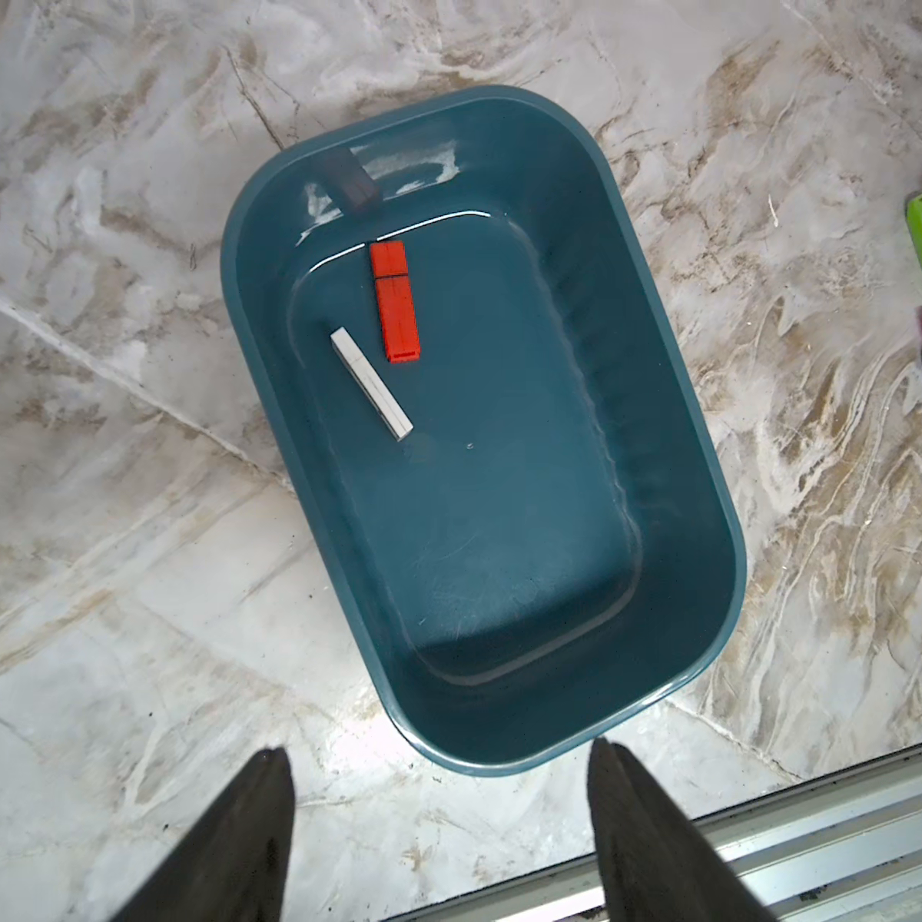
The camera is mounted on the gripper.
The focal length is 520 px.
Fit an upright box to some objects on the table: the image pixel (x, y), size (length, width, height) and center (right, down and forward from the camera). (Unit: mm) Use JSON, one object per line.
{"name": "teal plastic bin", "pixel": [463, 359], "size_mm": [242, 165, 65], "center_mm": [11, -9, 236]}

